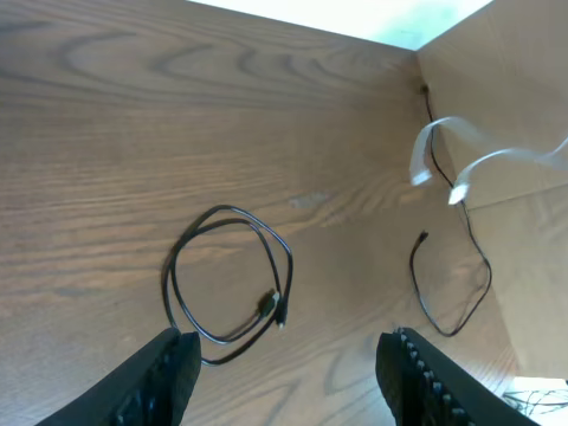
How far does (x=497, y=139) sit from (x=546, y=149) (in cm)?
9.7

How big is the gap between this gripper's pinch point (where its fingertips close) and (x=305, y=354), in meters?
0.443

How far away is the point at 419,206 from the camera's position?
30.59 inches

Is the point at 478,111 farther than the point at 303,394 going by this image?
Yes

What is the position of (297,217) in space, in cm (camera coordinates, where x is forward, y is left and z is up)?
(56.1, -2.0, -0.6)

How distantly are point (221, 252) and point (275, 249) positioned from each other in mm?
81

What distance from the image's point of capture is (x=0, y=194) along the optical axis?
343mm

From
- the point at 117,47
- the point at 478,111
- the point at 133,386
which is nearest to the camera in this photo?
the point at 133,386

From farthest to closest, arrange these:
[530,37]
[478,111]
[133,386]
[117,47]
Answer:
[478,111]
[530,37]
[117,47]
[133,386]

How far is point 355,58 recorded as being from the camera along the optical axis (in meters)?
0.762

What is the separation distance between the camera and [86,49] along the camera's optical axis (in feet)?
1.394

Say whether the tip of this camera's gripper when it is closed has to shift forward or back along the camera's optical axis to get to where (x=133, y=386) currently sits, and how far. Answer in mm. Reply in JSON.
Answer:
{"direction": "back", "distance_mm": 29}

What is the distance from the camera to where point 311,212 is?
0.580 m

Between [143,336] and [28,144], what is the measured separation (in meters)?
0.216

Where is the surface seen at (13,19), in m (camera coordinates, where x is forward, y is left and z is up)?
(0.386, 0.270, 0.194)

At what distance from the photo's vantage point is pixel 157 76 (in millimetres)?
473

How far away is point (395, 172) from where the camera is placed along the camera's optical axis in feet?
2.464

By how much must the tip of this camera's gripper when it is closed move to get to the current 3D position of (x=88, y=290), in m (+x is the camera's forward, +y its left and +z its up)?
(0.273, 0.187, -0.040)

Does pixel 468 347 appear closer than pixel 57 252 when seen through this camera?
No

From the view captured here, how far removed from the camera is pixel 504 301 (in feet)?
2.872

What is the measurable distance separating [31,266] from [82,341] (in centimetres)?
8.1

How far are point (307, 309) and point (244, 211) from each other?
0.528 ft

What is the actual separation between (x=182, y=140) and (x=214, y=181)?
63 millimetres

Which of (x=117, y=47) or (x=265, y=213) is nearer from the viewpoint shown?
(x=117, y=47)

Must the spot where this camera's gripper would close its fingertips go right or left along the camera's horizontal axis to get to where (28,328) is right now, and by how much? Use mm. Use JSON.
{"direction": "left", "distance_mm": 221}

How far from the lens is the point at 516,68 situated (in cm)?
78.5

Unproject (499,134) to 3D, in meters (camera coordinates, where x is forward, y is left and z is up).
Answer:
(0.831, -0.474, 0.173)
